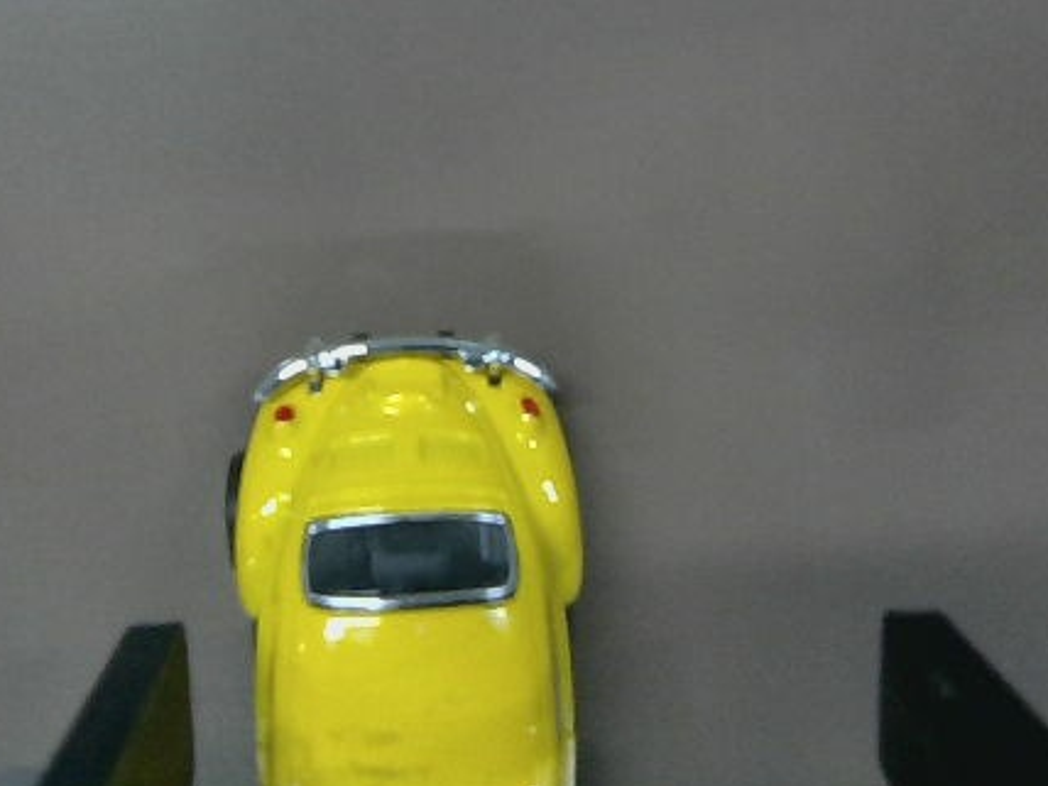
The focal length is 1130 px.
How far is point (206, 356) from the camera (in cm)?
16.8
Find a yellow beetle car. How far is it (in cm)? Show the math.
Pixel: (402, 503)
Edges: (236, 577), (581, 577)
Apparent size = 581 - 236 = 345 px
Actual size: about 4.6 cm
Distance = focal length * actual size / apparent size = 1130 * 4.6 / 345 = 15.1 cm
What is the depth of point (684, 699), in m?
0.175
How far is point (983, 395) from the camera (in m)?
0.171
